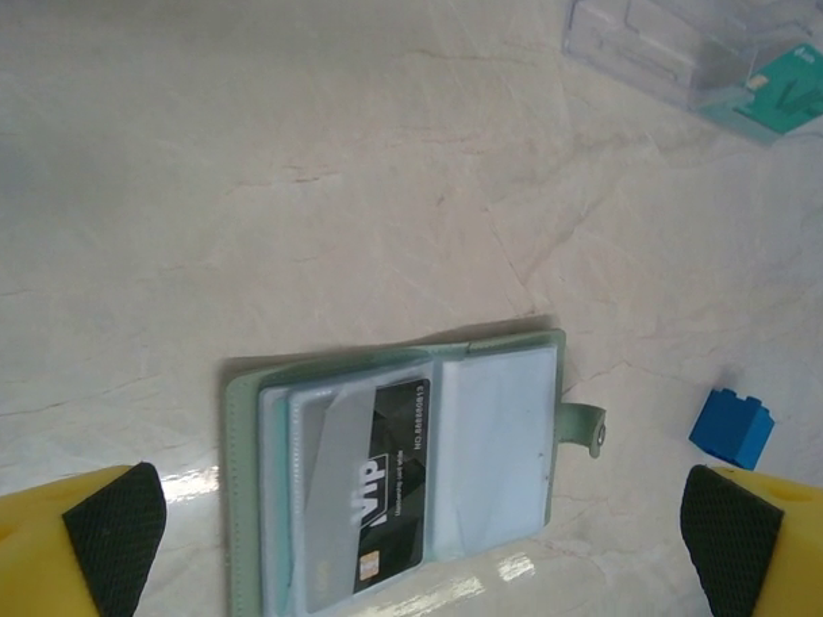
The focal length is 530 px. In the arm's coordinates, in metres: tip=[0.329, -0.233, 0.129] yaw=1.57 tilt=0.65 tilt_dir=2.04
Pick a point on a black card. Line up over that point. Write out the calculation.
Black card: at (393, 471)
Going straight down, the gripper lands at: (241, 353)
Gap right in the image: about 0.052 m
Gap up in the image: about -0.054 m
Image right, in the arm's axes = (cos(yaw), sin(yaw)) = (cos(1.57), sin(1.57)) = (0.001, 1.000)
Image up, in the arm's axes = (-sin(yaw), cos(yaw)) = (-1.000, 0.001)
Move = gap right * image right + gap up * image up = 0.052 * (0.001, 1.000) + (-0.054) * (-1.000, 0.001) = (0.054, 0.052) m
Goal = tip + move = (0.329, -0.233) + (0.054, 0.052) = (0.383, -0.181) m
Distance to move = sqrt(0.054^2 + 0.052^2) = 0.075 m
Lined up to begin with (within 0.02 m)? 0.075 >= 0.02, so no
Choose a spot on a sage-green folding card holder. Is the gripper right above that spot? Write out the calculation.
Sage-green folding card holder: at (499, 420)
Going straight down, the gripper lands at: (241, 353)
Gap right in the image: about 0.104 m
Gap up in the image: about -0.045 m
Image right, in the arm's axes = (cos(yaw), sin(yaw)) = (cos(1.57), sin(1.57)) = (0.001, 1.000)
Image up, in the arm's axes = (-sin(yaw), cos(yaw)) = (-1.000, 0.001)
Move = gap right * image right + gap up * image up = 0.104 * (0.001, 1.000) + (-0.045) * (-1.000, 0.001) = (0.045, 0.104) m
Goal = tip + move = (0.329, -0.233) + (0.045, 0.104) = (0.374, -0.129) m
Distance to move = sqrt(0.045^2 + 0.104^2) = 0.113 m
Lined up (within 0.02 m)? 0.113 >= 0.02, so no
